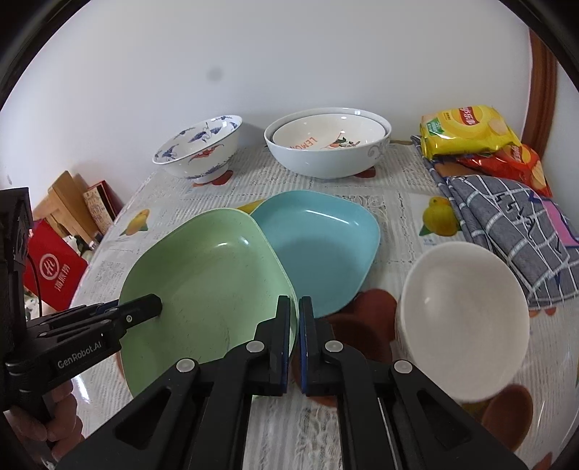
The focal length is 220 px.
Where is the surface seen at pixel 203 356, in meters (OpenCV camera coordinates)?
(-0.066, 0.079, 0.138)

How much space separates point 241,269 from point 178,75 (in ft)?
1.526

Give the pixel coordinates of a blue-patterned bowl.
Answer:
[199,148]

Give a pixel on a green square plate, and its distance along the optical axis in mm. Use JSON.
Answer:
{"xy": [206, 285], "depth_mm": 165}

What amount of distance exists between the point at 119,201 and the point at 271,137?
2.181ft

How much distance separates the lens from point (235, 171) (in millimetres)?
379

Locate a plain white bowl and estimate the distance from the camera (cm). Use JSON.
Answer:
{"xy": [463, 307], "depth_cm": 16.5}

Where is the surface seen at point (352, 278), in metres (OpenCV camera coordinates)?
(0.053, 0.029, 0.197)

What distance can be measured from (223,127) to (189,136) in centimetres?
7.8

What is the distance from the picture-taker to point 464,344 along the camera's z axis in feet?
0.472

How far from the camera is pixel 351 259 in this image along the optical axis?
8.43 inches

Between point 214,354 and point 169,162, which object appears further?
point 169,162

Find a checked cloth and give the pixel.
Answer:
(514, 231)

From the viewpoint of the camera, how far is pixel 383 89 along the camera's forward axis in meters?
0.321

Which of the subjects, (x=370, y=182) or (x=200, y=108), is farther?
(x=200, y=108)

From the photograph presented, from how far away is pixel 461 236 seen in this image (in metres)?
0.218

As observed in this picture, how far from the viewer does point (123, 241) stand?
31.5 centimetres

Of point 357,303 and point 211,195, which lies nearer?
point 357,303

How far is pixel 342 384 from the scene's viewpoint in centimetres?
6.1

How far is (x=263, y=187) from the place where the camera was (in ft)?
1.078

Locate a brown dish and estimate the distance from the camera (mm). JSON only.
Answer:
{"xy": [362, 325], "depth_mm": 154}

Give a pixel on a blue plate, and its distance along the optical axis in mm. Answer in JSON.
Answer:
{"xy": [318, 246], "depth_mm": 234}

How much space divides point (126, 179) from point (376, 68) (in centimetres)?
74.5
